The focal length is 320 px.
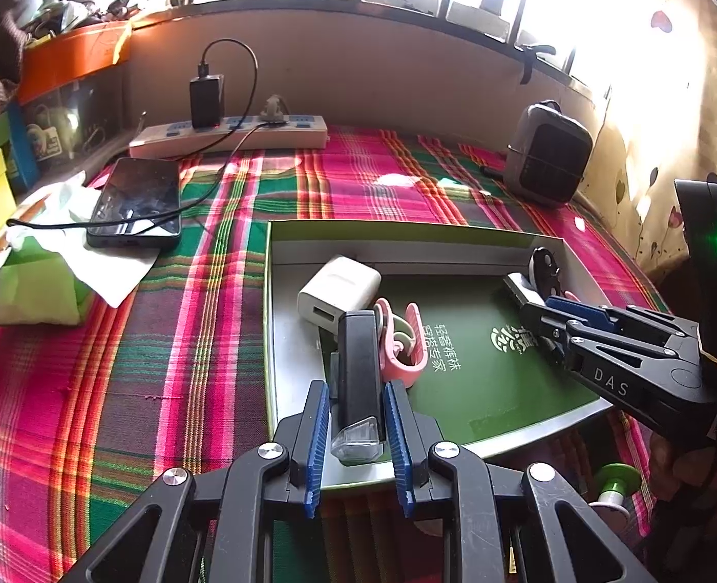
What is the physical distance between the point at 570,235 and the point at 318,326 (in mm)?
352

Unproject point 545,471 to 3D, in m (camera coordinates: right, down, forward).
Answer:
(0.048, 0.044, 0.060)

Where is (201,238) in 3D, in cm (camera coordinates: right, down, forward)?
(-11.6, -4.0, 21.1)

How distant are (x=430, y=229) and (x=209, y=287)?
0.484ft

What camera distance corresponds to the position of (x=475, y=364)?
0.171 metres

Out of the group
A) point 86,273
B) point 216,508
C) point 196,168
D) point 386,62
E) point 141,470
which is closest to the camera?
point 216,508

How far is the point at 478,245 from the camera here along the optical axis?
220 mm

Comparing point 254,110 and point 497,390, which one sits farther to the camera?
point 254,110

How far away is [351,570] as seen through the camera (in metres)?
0.090

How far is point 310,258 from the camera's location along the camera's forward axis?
201mm

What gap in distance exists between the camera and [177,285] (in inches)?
6.98

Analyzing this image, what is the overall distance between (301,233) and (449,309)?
105mm

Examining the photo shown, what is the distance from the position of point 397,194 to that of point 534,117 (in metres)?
0.222

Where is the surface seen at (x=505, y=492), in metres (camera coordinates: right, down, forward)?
(0.036, 0.048, 0.060)

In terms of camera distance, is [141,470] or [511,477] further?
[141,470]

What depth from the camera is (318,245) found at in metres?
0.196

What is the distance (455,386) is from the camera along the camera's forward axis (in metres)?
0.159

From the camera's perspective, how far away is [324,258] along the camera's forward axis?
0.202 m

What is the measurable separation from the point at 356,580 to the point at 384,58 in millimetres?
593

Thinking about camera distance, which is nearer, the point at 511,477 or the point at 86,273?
the point at 511,477

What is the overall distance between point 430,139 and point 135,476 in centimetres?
54.4

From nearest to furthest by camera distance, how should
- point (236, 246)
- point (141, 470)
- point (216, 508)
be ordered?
point (216, 508) < point (141, 470) < point (236, 246)

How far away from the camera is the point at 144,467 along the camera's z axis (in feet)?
0.334
